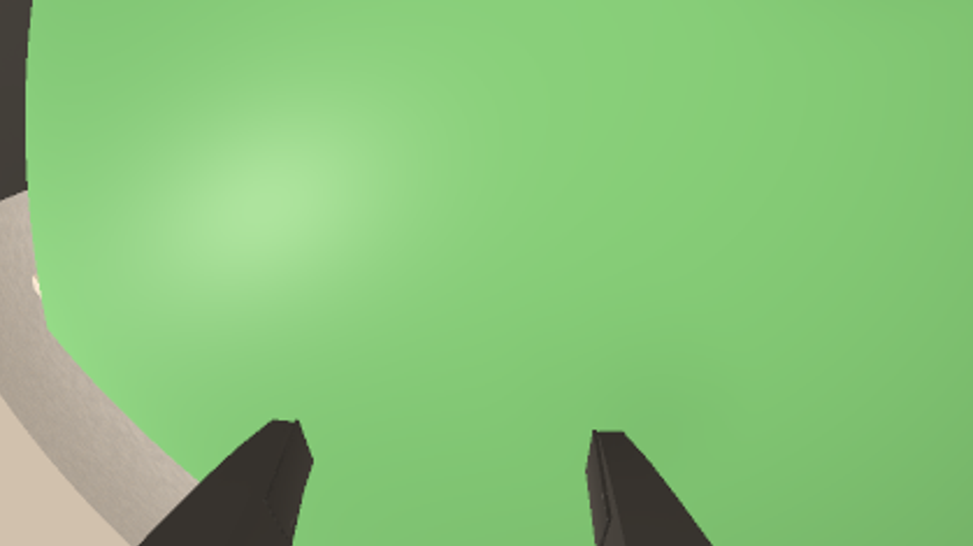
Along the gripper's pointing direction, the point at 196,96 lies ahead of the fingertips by 7 cm.
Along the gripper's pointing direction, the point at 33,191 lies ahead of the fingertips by 12 cm.
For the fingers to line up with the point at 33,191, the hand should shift 27 cm to the left.
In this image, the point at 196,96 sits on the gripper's left.
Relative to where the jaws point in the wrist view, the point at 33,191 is 4 cm up.
